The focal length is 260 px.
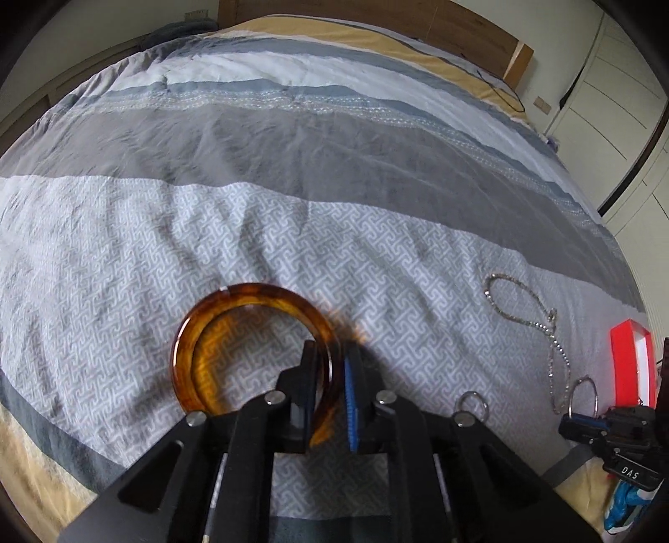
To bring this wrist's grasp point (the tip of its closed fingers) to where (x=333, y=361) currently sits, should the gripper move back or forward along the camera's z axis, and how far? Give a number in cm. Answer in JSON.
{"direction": "back", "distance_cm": 2.4}

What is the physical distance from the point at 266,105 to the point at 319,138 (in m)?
0.100

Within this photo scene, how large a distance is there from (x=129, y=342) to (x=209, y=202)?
9.7cm

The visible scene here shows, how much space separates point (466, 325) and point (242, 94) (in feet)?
1.143

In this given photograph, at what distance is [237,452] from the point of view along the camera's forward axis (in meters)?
0.052

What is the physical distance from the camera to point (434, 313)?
134mm

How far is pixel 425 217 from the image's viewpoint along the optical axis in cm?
17.2

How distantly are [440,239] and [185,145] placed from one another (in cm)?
22.3

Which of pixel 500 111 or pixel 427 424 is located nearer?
pixel 427 424

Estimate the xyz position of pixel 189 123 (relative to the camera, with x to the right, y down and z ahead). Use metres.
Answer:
(-0.146, -0.164, 0.198)

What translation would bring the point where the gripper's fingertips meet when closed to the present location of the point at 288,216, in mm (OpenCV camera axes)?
(-25, -73, 16)

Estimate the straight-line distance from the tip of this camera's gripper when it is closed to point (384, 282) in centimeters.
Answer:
4.5

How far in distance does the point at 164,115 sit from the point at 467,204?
339mm

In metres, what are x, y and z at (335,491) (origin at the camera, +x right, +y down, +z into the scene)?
(0.002, 0.088, 0.081)

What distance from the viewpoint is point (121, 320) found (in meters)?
0.095

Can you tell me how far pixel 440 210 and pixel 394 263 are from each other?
73mm

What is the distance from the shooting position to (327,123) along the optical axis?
0.223m

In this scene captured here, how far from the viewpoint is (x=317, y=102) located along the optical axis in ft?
0.835

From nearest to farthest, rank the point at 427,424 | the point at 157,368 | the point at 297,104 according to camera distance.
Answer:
1. the point at 427,424
2. the point at 157,368
3. the point at 297,104

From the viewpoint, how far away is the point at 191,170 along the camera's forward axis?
160 millimetres

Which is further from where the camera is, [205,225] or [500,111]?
[500,111]

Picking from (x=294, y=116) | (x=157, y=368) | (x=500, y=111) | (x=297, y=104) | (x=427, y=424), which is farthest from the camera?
(x=500, y=111)

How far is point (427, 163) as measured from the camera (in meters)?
0.214

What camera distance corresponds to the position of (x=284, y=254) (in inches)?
5.23

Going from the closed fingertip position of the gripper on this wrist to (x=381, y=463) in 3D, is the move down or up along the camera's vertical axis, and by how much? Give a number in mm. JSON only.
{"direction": "down", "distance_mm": 45}

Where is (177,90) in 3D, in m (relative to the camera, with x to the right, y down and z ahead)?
(-0.229, -0.286, 0.251)

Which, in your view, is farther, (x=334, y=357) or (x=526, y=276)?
(x=526, y=276)
